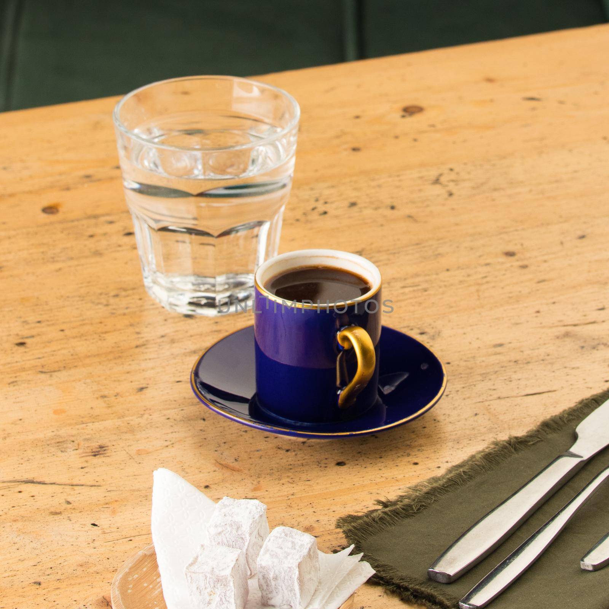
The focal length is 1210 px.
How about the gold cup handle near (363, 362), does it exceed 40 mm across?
no
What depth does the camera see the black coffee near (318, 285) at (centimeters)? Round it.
54 cm
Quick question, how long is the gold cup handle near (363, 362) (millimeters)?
34 mm
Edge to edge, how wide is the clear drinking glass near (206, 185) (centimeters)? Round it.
9 cm
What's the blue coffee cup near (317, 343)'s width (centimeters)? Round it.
5 cm
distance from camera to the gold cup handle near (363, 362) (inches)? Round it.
20 in
